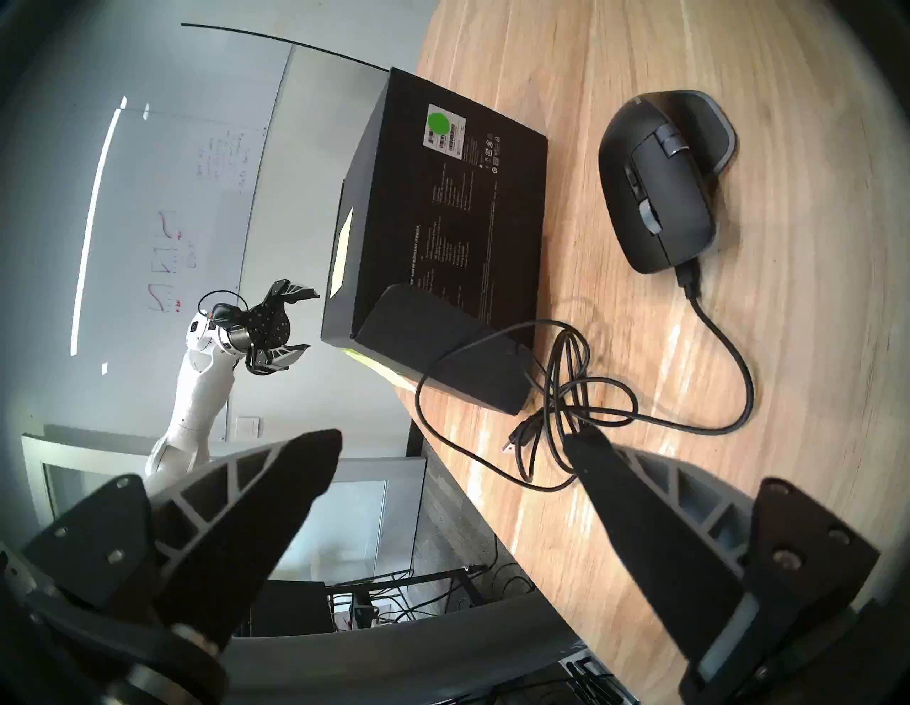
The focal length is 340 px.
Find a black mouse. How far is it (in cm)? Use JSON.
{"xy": [668, 143], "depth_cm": 15.4}
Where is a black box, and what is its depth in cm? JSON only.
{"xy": [440, 206], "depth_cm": 25.9}
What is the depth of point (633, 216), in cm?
18.4
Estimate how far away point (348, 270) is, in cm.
28.4
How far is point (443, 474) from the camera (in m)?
2.07
